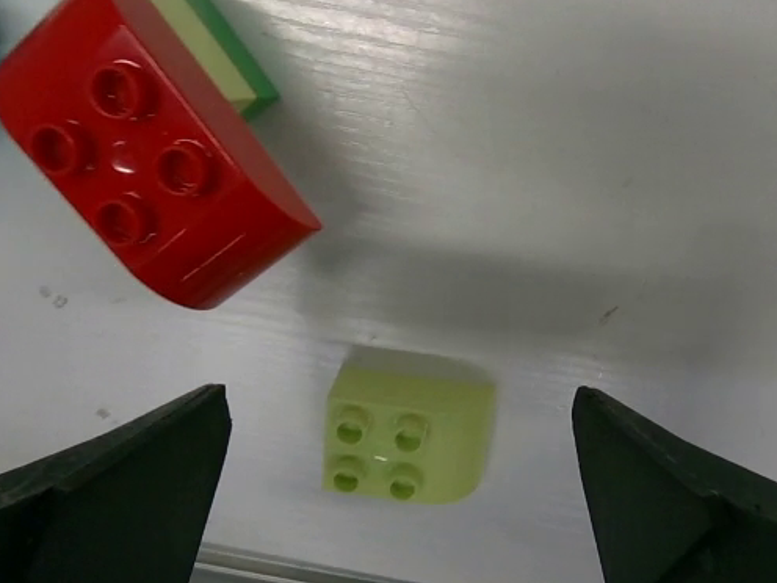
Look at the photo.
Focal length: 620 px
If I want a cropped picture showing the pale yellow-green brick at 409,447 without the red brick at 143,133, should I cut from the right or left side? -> Left.
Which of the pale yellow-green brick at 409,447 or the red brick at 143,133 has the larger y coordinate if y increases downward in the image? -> The pale yellow-green brick.
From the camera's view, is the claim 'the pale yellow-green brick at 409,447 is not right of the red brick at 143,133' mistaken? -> Yes.
